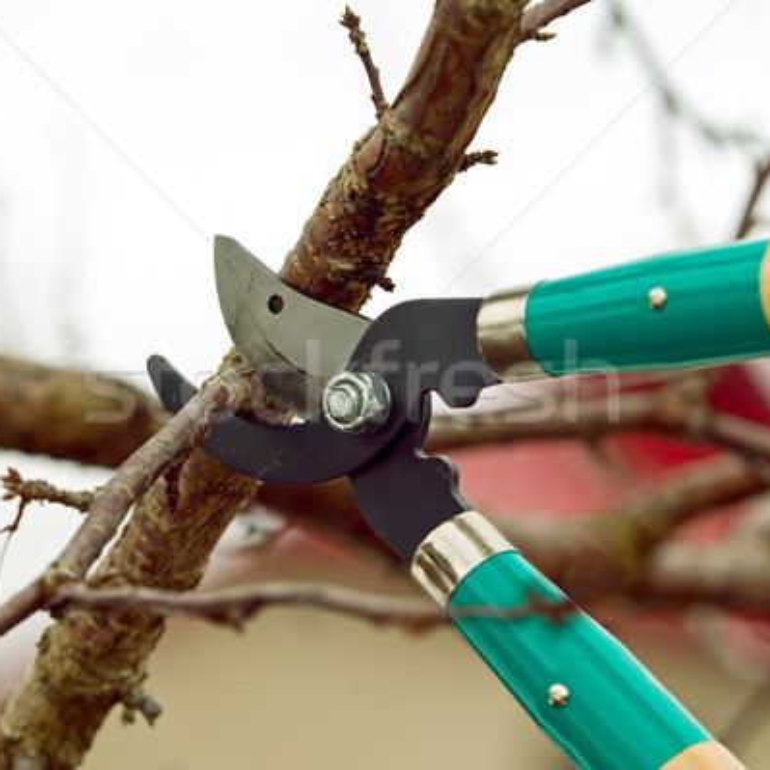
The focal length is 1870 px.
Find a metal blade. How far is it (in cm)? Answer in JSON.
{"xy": [282, 329], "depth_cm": 58.4}
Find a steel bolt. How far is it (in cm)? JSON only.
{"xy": [356, 402], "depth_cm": 57.0}
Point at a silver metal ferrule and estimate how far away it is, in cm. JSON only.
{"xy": [454, 554], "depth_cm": 56.0}
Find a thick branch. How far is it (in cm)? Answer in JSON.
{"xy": [31, 406], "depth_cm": 77.1}
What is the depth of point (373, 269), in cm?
57.8
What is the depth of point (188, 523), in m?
0.60
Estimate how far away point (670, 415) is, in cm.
88.2
